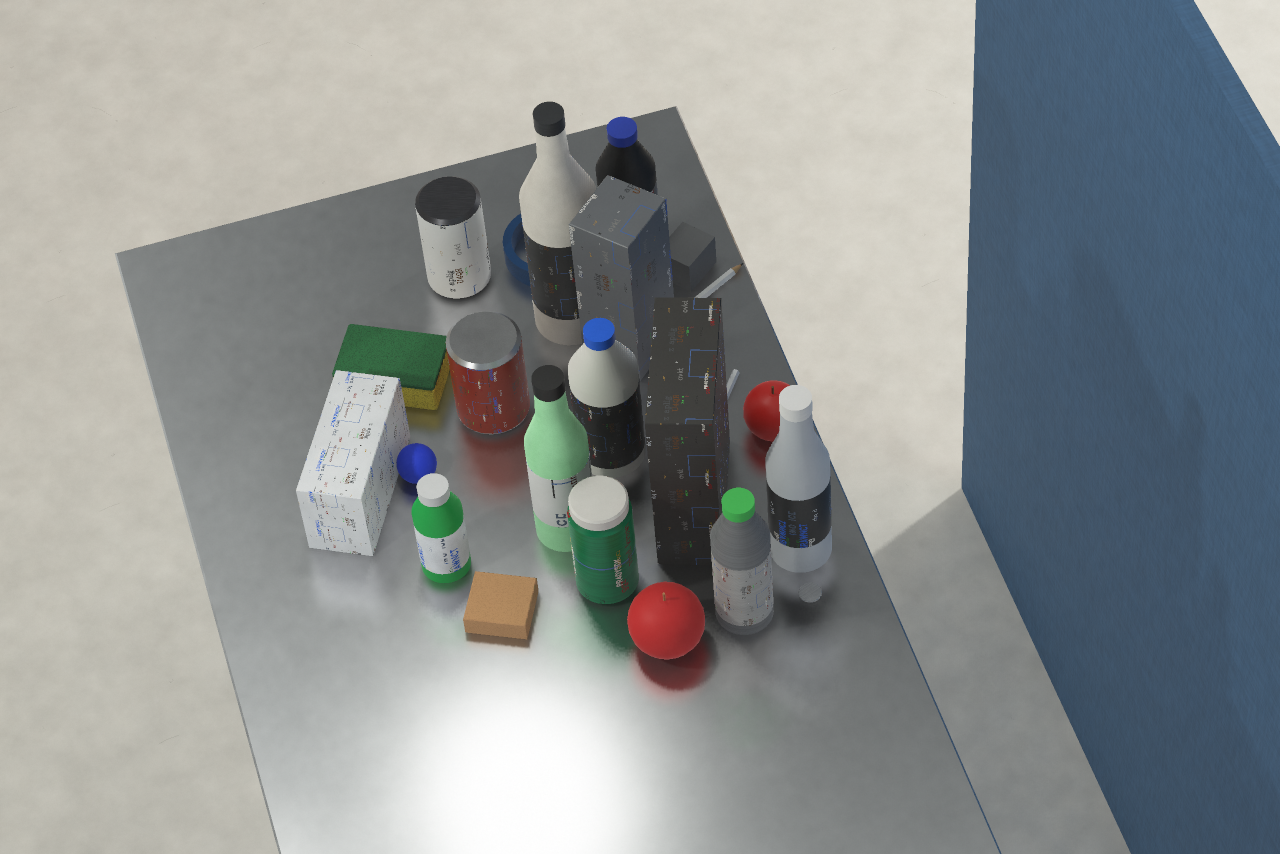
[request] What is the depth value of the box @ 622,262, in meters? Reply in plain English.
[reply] Relative to the camera, the box @ 622,262 sits at a depth of 3.18 m.
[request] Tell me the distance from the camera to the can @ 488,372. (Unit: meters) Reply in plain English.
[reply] The distance from the camera to the can @ 488,372 is 3.21 m.
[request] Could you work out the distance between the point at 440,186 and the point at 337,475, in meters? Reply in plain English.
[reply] The vector from the point at 440,186 to the point at 337,475 has a length of 0.35 m.
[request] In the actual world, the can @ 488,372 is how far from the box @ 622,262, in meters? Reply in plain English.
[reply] The real-world distance between the can @ 488,372 and the box @ 622,262 is approximately 0.17 m.
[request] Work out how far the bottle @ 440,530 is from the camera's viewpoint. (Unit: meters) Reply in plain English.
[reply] Relative to the camera, the bottle @ 440,530 sits at a depth of 3.11 m.
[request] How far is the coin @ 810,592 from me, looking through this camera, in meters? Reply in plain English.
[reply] In this image, the depth of the coin @ 810,592 is roughly 3.15 m.
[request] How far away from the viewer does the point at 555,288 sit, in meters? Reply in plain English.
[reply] The range from the camera to the point at 555,288 is 3.29 m.
